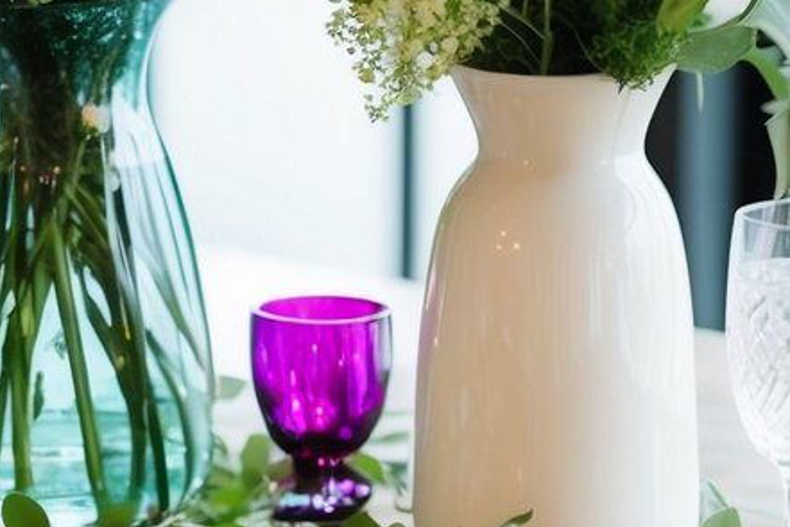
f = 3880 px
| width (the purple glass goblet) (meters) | 0.05 |
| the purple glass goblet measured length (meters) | 0.09 |
